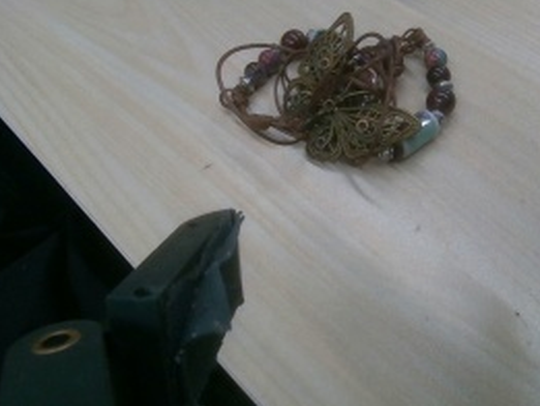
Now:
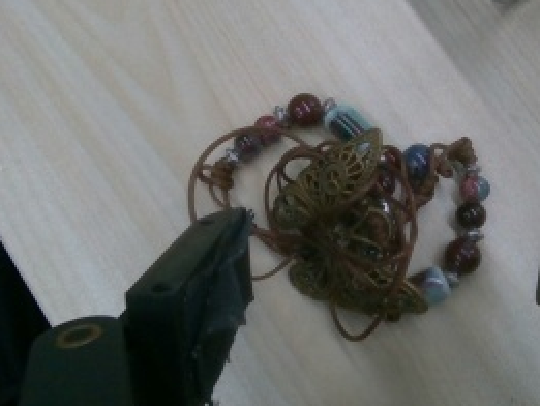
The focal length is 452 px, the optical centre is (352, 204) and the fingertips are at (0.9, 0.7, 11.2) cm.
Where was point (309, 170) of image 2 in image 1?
[304, 62]
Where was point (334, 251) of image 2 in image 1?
[336, 111]
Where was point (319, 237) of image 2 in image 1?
[322, 106]
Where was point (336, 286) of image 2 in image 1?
[345, 139]
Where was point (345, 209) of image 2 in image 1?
[337, 78]
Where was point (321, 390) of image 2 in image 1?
[352, 234]
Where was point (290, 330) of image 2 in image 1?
[315, 193]
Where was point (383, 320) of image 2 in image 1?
[390, 162]
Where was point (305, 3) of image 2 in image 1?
out of view
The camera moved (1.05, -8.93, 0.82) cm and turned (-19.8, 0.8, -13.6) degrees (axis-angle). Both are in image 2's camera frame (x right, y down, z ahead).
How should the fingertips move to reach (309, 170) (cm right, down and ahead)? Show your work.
Match in image 1: (304, 62)
Lens distortion: small
Without the rotation = (304, 62) rotated by (19.8, -0.8, 13.6) degrees = (350, -149)
Disparity in y = -149 - 170 = -319 px
Pixels from centre = -149 - 204 = -353 px
Depth = (focal length * move down - pixels from centre * move ahead) / disparity = (452 * (-8.93) - (-353) * 0.82) / (-319) = (-4036.36 - (-289.46)) / (-319) = -3746.9 / (-319) = 11.7 cm
Right of the camera = (x - centre x) * depth / focal length = (309 - 352) * 11.7 / 452 = -1.1 cm
Down from the camera = (y - centre y) * depth / focal length = (170 - 204) * 11.7 / 452 = -0.9 cm
From the fingertips = (right, down, depth) - fingertips = (-1.1, -0.9, 11.7) - (0.9, 0.7, 11.2) = (-2.0, -1.6, 0.5) cm
Between the fingers? maybe
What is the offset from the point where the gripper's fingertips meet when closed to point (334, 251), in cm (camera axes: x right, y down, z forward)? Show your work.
Match in image 1: (336, 111)
Lens distortion: small
Without the rotation = (336, 111) rotated by (19.8, -0.8, 13.6) degrees = (373, -73)
Disparity in y = -73 - 251 = -324 px
Pixels from centre = -73 - 204 = -277 px
Depth = (focal length * move down - pixels from centre * move ahead) / disparity = (452 * (-8.93) - (-277) * 0.82) / (-324) = (-4036.36 - (-227.14)) / (-324) = -3809.22 / (-324) = 11.8 cm
Right of the camera = (x - centre x) * depth / focal length = (334 - 352) * 11.8 / 452 = -0.5 cm
Down from the camera = (y - centre y) * depth / focal length = (251 - 204) * 11.8 / 452 = 1.2 cm
From the fingertips = (right, down, depth) - fingertips = (-0.5, 1.2, 11.8) - (0.9, 0.7, 11.2) = (-1.4, 0.5, 0.6) cm
Between the fingers? yes
